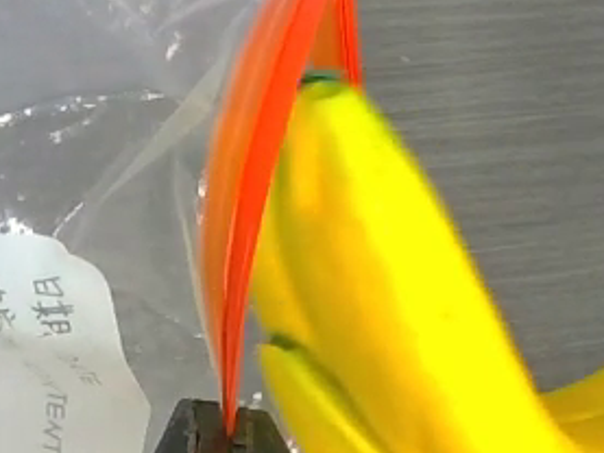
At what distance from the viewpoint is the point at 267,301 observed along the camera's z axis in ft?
0.60

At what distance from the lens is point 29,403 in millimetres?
365

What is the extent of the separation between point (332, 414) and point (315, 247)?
0.04 metres

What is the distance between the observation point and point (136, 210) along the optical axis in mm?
403

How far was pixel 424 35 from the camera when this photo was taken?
461 millimetres

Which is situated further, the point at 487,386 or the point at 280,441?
the point at 487,386

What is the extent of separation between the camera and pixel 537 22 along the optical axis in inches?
18.57

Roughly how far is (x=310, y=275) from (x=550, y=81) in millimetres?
331

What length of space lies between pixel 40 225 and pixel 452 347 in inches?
11.10

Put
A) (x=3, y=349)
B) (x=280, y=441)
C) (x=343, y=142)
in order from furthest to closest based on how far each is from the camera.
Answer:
(x=3, y=349)
(x=343, y=142)
(x=280, y=441)

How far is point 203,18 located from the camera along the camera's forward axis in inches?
16.56

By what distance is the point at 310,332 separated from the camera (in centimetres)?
17.8

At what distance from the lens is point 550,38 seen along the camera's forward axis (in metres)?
0.47

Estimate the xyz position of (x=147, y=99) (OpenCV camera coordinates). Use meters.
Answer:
(-0.075, -0.060, 0.416)

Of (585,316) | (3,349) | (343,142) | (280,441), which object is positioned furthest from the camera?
(585,316)

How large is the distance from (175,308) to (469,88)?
0.625 ft

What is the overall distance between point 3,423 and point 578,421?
0.25 m

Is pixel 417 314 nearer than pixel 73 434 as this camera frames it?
Yes

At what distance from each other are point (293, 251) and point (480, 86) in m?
0.31

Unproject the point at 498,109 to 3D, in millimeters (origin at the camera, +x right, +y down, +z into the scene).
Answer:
(99, -58, 453)

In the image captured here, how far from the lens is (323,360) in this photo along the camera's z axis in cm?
18.0

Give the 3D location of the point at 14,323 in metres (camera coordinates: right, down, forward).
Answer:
(-0.127, 0.043, 0.368)
